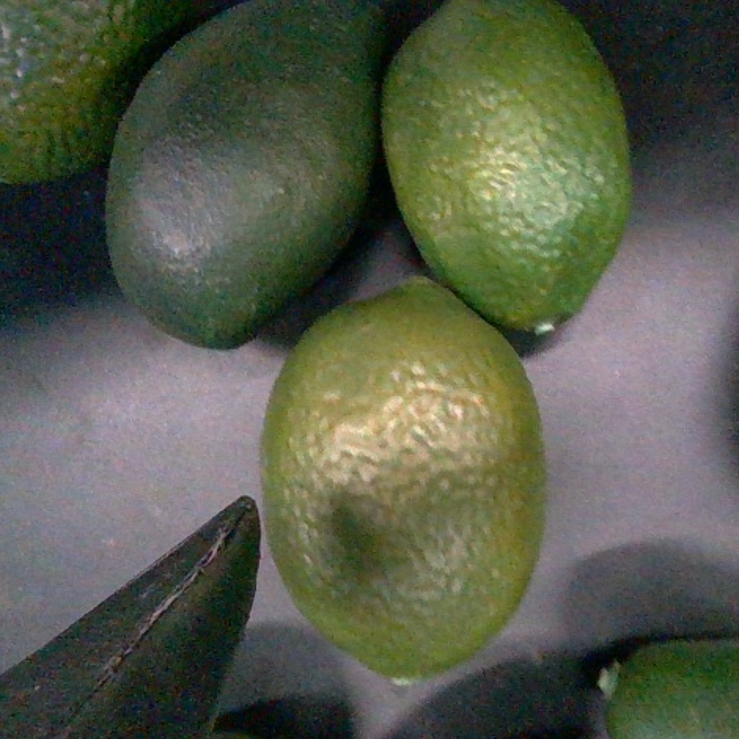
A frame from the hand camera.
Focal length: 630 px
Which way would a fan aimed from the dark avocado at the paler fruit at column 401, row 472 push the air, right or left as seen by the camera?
right
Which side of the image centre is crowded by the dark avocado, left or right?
left
